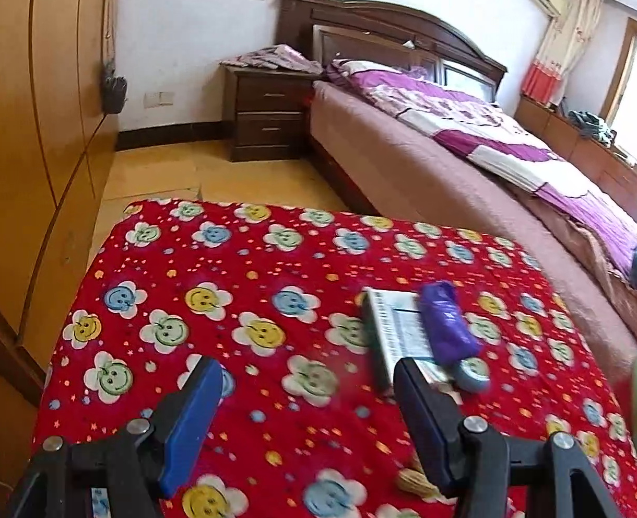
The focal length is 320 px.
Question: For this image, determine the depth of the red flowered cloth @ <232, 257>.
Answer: Looks like 11.7 inches.

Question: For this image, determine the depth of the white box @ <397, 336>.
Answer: Looks like 9.4 inches.

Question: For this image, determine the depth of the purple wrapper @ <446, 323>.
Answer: Looks like 9.4 inches.

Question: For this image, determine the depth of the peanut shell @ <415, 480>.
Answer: Looks like 6.3 inches.

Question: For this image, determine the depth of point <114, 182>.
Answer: Looks like 52.3 inches.

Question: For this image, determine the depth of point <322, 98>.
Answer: Looks like 57.6 inches.

